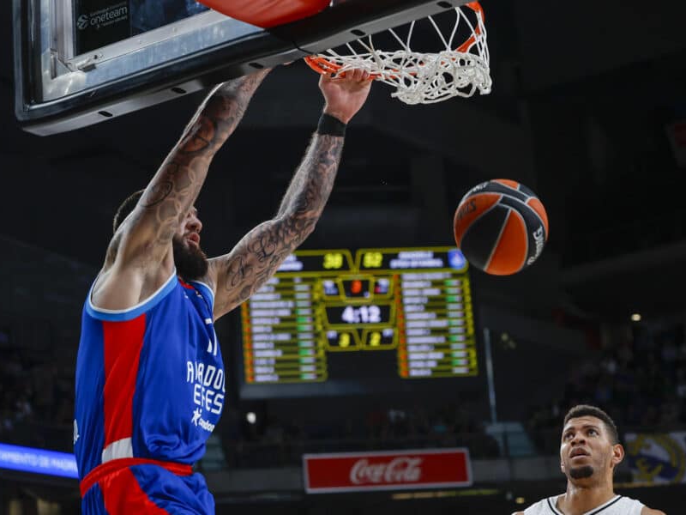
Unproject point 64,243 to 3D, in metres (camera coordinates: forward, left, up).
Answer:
(18.94, 4.59, 0.23)

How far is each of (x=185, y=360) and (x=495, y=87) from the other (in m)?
17.7

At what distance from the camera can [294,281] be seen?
14211mm

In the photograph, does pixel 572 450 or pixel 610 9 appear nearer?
pixel 572 450

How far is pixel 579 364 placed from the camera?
2360 cm

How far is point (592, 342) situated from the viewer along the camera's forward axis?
938 inches

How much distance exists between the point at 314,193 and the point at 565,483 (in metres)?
12.8

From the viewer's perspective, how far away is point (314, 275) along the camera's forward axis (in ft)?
46.7

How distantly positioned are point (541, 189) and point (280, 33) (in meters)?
19.7

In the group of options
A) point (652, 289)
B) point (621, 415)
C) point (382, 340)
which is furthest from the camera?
point (652, 289)

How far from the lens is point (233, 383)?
19234 mm

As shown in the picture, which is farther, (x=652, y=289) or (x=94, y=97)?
(x=652, y=289)

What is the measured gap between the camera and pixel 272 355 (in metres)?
14.3

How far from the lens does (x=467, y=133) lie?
19.1m

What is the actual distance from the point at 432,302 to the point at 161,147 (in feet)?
18.6

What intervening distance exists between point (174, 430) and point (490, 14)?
55.9 ft

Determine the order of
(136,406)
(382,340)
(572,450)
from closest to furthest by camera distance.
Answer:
(136,406) < (572,450) < (382,340)

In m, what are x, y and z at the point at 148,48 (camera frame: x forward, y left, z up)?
(3.13, 0.53, 0.57)

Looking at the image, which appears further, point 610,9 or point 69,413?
point 610,9

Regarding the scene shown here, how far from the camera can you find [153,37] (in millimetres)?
3144

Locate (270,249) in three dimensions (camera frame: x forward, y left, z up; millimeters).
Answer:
(3766, 239, 27)

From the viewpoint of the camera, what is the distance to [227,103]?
10.5 feet

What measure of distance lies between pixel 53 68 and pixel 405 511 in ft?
49.0
